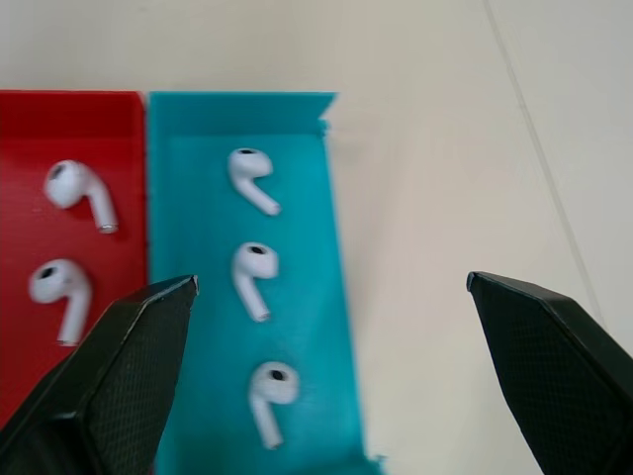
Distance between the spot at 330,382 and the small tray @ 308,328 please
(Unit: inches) Close to 1.1 inches.
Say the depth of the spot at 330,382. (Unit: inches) Roughly 7.2 inches from the viewpoint.
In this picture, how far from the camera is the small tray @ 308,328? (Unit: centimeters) The small tray @ 308,328 sits about 18.4 centimeters away.
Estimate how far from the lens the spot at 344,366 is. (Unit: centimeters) Depth: 18.5 centimeters.
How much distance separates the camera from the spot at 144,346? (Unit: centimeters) Looks like 7.1 centimeters.
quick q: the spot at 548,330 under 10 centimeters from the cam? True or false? true
